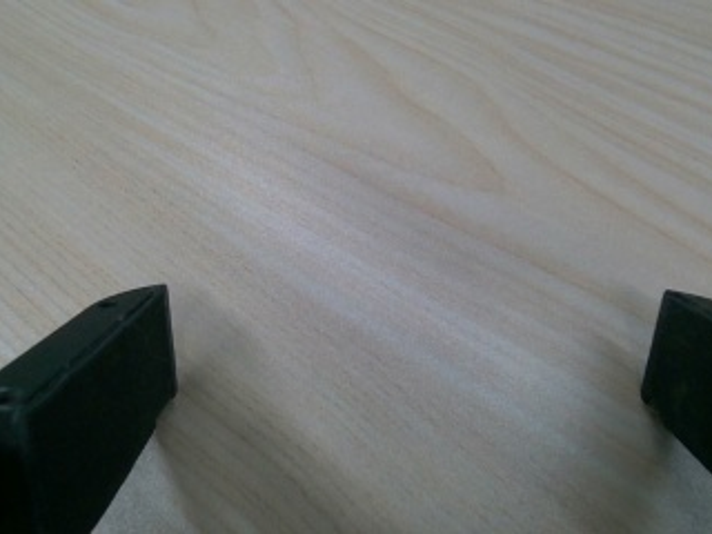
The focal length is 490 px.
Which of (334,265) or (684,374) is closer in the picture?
(684,374)

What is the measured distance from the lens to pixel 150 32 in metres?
0.146

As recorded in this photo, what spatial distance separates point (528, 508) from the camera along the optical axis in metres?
0.087

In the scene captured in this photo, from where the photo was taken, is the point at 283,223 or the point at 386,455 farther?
the point at 283,223

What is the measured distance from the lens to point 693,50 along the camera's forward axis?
0.460ft

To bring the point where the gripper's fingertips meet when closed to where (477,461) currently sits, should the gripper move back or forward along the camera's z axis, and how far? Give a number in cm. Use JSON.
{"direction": "back", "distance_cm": 2.2}

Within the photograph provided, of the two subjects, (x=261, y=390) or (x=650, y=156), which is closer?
(x=261, y=390)

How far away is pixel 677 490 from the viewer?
0.088 m

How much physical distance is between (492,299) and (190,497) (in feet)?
0.236

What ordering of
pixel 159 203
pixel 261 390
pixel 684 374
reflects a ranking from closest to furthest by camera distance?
pixel 684 374 < pixel 261 390 < pixel 159 203

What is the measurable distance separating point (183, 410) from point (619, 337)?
91mm

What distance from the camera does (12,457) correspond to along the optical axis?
0.048 meters

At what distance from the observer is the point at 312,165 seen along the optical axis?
122mm

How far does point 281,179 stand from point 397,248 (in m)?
0.034

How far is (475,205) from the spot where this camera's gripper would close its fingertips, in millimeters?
29

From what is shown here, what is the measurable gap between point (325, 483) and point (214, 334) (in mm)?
38

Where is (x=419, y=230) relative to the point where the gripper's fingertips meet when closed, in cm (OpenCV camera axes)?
(0.5, -1.5, 0.1)

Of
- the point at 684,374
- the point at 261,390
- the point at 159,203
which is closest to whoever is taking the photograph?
the point at 684,374

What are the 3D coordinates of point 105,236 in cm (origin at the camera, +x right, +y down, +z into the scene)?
(-5.9, -0.7, 11.4)

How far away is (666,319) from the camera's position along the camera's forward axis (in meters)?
0.078

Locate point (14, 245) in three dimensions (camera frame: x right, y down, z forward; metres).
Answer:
(-0.080, -0.005, 0.113)

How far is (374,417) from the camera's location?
9.4 cm

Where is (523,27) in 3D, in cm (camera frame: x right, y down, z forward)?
(5.1, -7.2, 14.5)

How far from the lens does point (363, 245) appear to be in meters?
0.112

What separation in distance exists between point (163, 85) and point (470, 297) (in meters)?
0.102

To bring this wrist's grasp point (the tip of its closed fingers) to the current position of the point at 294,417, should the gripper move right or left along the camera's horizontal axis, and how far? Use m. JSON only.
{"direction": "left", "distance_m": 0.022}

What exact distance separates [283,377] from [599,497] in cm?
6.3
